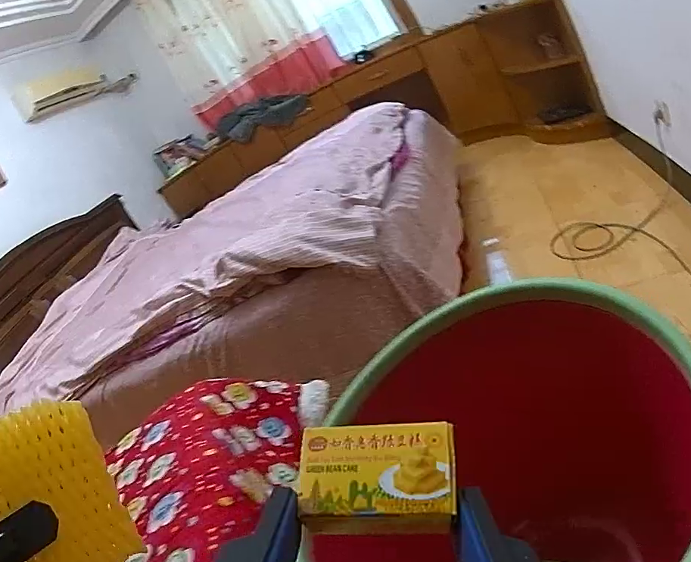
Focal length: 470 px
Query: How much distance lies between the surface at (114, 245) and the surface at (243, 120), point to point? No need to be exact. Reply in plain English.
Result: Looks like 1.3 m.
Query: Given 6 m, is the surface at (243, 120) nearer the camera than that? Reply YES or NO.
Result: YES
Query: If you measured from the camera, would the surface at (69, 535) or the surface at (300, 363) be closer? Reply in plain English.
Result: The surface at (69, 535).
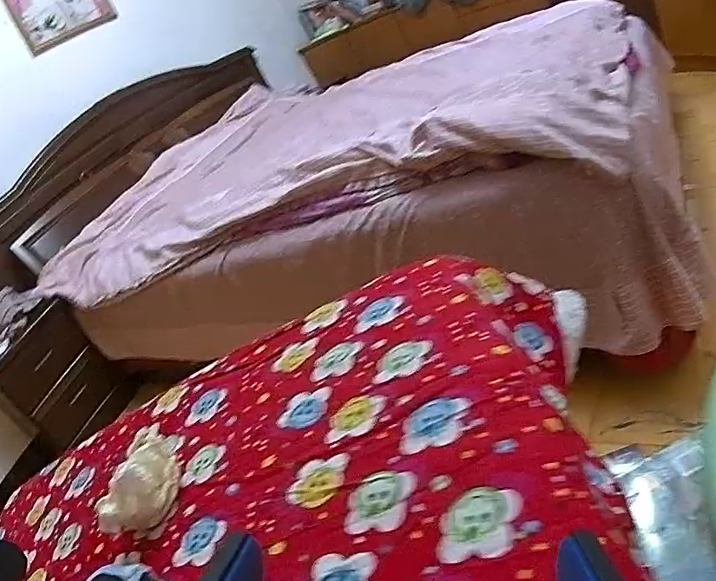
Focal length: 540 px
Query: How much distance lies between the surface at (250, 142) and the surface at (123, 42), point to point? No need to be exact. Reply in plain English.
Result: Looks like 1.1 m.
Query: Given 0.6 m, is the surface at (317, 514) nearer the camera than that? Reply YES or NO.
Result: YES
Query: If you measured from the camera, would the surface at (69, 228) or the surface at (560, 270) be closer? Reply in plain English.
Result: The surface at (560, 270).
